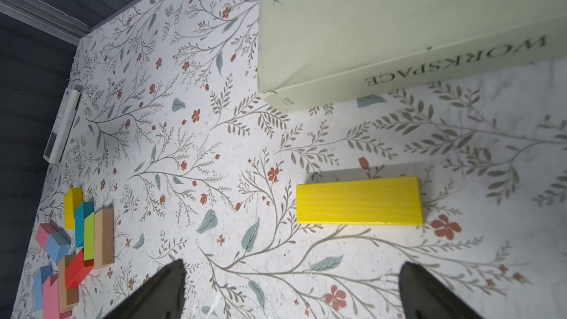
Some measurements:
in-plane offset from the gripper axis to the pale green box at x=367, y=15: Right: 5 cm, up: 9 cm
the lone yellow block horizontal side vs hand: Right
remaining end effector advance to the lone yellow block: 7 cm
